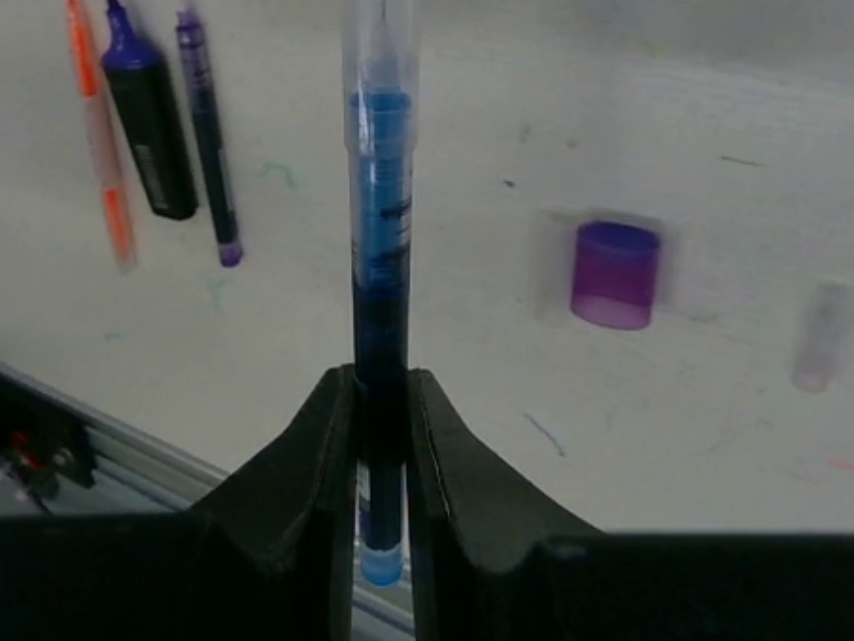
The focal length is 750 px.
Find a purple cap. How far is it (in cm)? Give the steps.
Pixel: (614, 275)
Endpoints: (609, 328), (620, 223)
Span in the image = sqrt((620 - 609)^2 + (328 - 223)^2) = 106 px
Real span: about 3.5 cm
Distance from the camera = focal length * real span / span in the image = 750 * 3.5 / 106 = 24.8 cm
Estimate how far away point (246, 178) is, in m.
0.308
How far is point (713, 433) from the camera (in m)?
0.265
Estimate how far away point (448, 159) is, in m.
0.256
